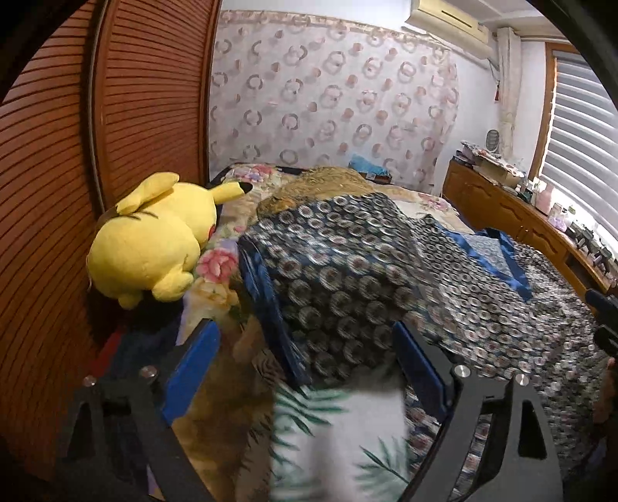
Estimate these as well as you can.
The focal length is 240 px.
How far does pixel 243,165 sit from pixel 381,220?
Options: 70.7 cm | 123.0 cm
123.0 cm
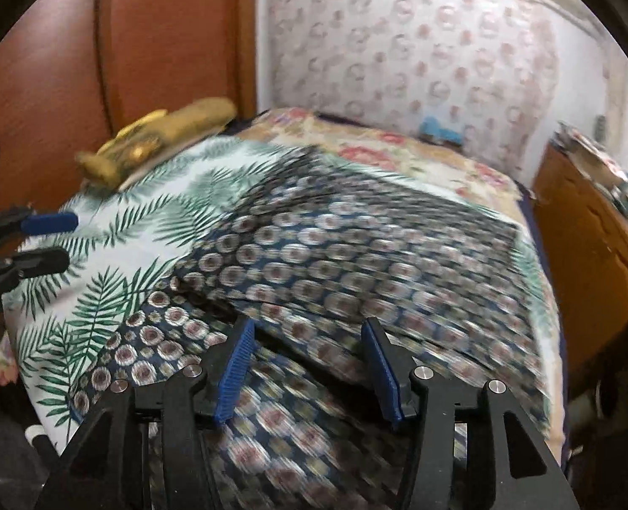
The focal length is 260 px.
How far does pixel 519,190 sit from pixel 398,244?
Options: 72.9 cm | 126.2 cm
126.2 cm
